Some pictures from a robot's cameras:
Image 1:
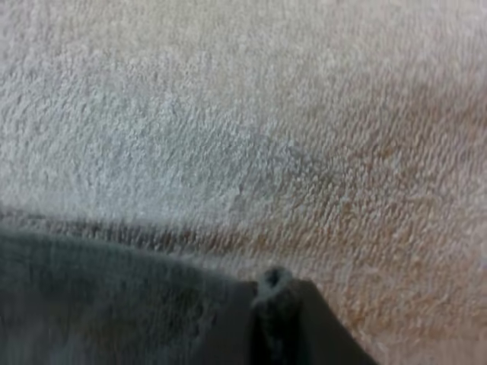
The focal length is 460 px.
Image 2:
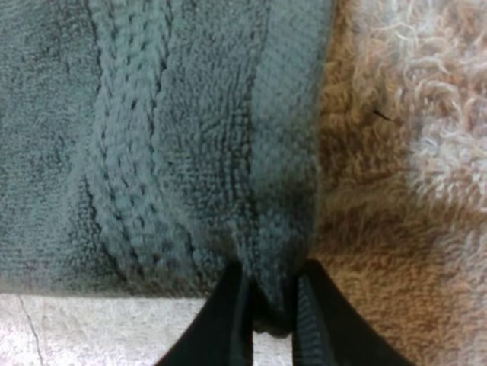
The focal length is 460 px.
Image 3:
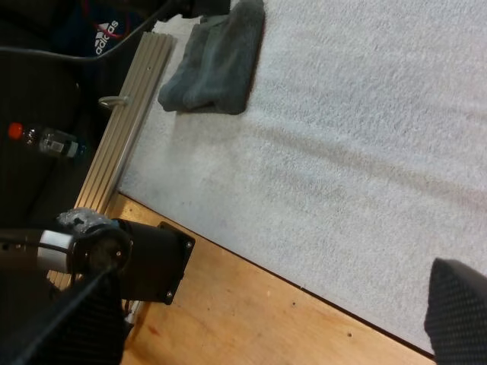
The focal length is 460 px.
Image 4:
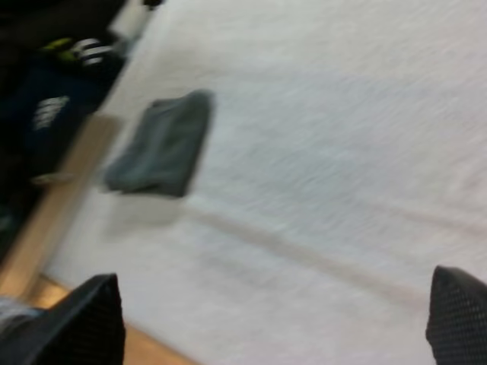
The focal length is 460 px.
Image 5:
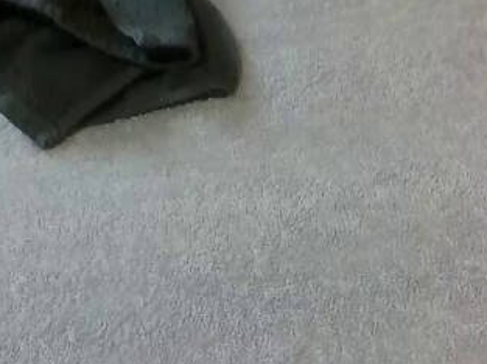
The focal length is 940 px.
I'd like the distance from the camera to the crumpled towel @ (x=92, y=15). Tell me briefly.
Around 54.5 cm.
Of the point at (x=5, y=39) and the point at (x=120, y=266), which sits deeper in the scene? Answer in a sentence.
The point at (x=5, y=39) is the farther one.
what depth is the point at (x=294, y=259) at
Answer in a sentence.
It's 44.4 cm away.
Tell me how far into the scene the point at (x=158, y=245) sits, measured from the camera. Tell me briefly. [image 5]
46.4 cm.
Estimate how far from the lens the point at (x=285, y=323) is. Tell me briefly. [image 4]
Around 46.9 cm.
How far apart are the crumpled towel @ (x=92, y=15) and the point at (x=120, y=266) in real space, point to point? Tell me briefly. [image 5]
roughly 16.3 cm
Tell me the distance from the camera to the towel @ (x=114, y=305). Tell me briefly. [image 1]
Looks like 16.4 cm.
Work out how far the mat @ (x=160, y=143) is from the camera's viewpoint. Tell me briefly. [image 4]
Around 65.4 cm.
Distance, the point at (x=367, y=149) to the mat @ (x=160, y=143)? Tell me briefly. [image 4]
Roughly 29.8 cm.
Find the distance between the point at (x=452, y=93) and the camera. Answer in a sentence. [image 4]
I'd say 45.3 cm.
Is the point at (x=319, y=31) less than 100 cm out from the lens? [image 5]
yep
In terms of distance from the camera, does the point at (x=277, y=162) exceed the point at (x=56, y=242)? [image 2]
nope
